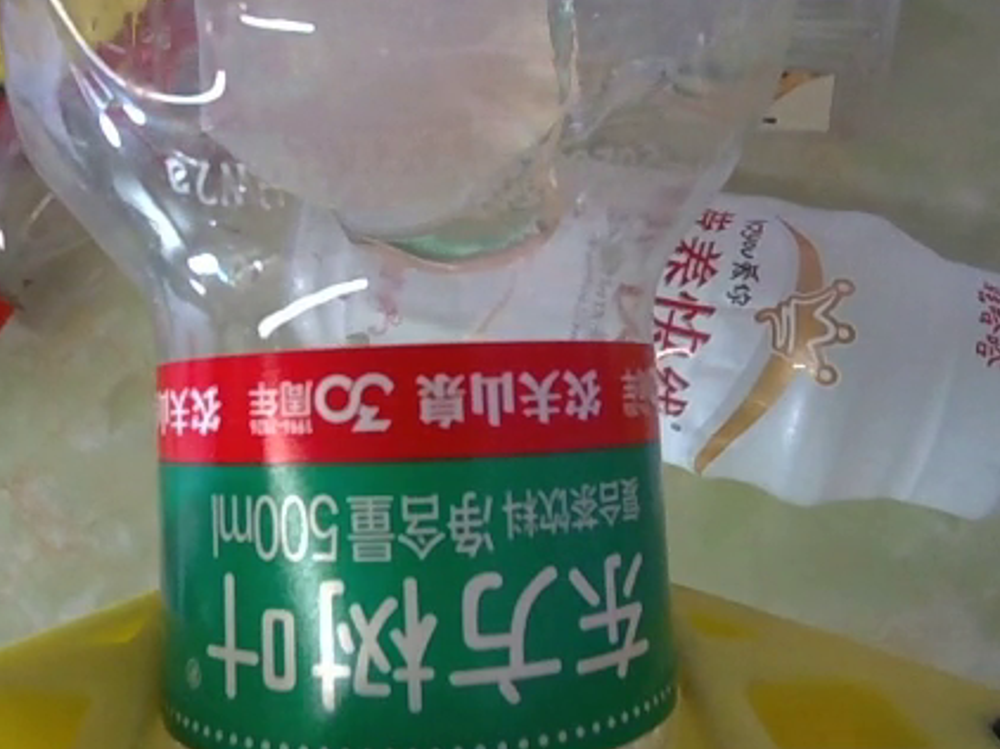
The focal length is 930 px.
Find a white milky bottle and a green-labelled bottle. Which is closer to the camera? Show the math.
White milky bottle: at (896, 387), depth ≈ 17.9 cm
Green-labelled bottle: at (422, 624), depth ≈ 6.2 cm
Depths: 6.2 < 17.9
Closer: green-labelled bottle
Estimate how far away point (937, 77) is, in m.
0.269
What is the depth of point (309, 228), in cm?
7.0
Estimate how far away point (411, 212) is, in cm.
6.9
